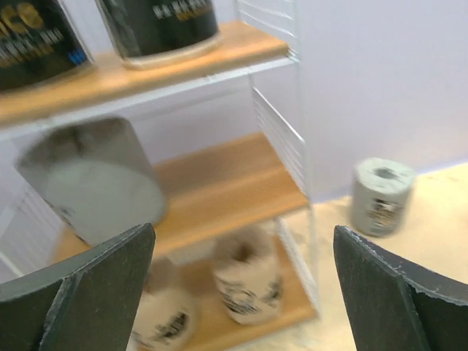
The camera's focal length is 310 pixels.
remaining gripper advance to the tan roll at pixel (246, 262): 13.0 cm.
